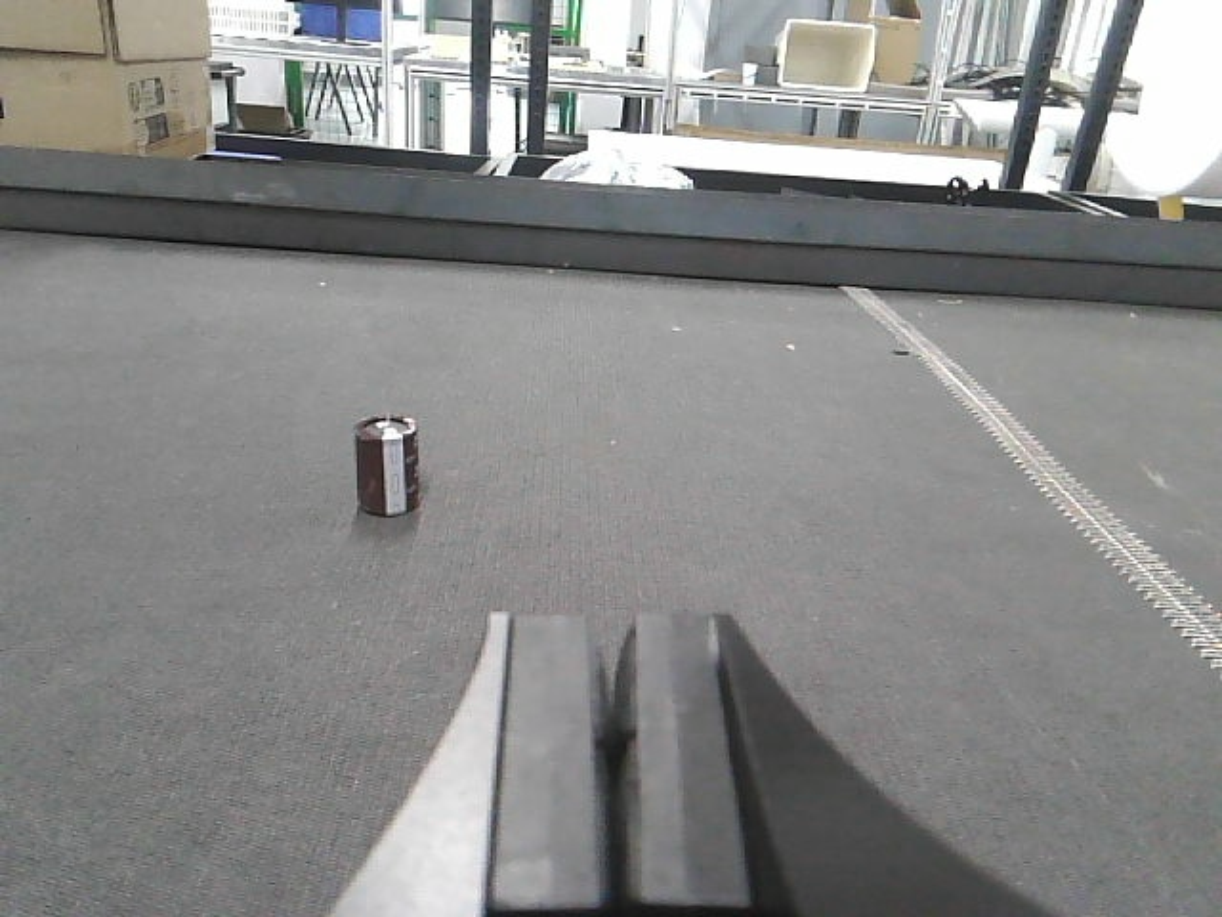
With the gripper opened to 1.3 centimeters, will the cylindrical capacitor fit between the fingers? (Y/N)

N

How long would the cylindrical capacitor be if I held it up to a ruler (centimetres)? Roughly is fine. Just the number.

5

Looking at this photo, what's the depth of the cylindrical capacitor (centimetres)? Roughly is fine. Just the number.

46

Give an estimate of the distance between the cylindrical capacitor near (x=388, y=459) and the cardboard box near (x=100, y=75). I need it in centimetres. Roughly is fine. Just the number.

68

